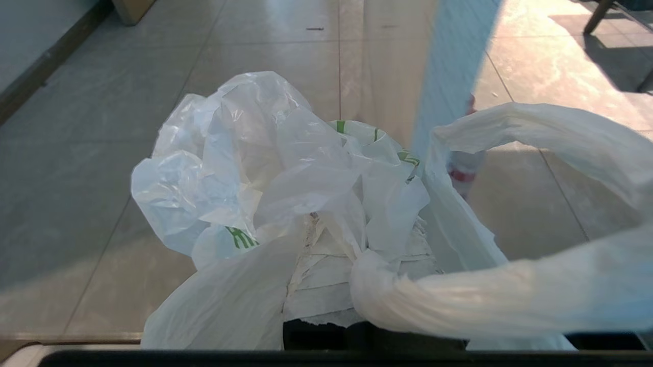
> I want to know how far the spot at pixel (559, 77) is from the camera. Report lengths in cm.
125.6
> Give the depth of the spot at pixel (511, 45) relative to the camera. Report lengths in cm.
140.9
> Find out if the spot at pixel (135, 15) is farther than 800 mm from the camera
Yes
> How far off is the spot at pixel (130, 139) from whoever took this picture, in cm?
111.4
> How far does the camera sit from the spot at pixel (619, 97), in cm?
117.1
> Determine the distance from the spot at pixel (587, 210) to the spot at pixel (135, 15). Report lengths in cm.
205.5
